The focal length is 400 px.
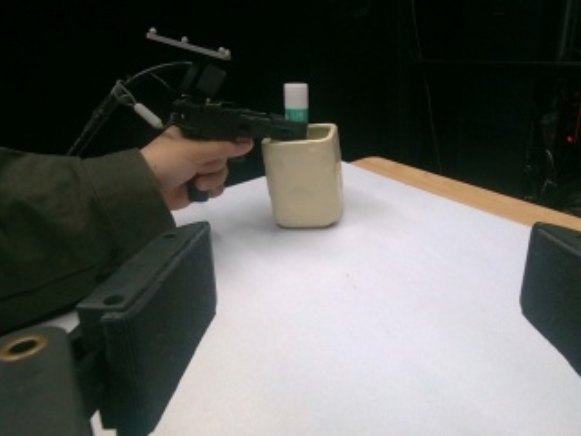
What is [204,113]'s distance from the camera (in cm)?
39.3

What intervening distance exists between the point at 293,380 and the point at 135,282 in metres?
0.224

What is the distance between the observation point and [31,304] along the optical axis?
350mm

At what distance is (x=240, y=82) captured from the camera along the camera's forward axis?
1120 mm

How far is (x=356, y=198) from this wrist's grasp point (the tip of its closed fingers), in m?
0.438

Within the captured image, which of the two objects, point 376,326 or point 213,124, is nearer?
point 376,326

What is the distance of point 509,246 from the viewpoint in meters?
0.385

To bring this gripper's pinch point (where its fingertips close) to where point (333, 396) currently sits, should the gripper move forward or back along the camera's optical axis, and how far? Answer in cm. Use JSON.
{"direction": "forward", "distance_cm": 14.2}

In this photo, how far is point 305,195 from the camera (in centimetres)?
45.0

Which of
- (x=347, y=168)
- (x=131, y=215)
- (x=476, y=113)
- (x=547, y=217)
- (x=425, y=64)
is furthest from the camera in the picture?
(x=476, y=113)

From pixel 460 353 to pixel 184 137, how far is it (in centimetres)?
32.1

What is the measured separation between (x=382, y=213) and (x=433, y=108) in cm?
118.3

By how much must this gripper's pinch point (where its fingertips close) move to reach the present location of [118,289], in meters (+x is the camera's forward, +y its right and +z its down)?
(-0.041, -0.048, 0.006)

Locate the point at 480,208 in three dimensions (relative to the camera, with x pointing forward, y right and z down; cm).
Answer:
(50.0, 25.1, -1.3)

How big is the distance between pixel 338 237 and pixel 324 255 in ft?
0.135

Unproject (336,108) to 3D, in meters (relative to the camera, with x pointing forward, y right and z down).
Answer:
(1.327, 0.159, -0.372)

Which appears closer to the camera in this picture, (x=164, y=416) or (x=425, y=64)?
(x=164, y=416)

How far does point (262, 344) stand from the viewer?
308 millimetres

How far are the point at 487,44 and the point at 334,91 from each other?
0.639 metres

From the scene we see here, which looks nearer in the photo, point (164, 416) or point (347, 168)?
point (164, 416)

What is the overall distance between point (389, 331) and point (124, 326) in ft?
0.877

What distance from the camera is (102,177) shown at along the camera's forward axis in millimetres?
365

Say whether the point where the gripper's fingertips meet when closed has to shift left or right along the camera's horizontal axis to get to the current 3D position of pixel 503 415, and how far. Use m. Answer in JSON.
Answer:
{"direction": "right", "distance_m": 0.108}

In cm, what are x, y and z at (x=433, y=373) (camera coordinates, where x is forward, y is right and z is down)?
(25.8, 9.6, 10.5)

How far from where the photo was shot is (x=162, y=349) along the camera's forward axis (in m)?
0.074

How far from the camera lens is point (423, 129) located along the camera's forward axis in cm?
151.1

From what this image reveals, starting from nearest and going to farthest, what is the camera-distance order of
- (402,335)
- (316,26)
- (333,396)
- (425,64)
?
(333,396), (402,335), (316,26), (425,64)
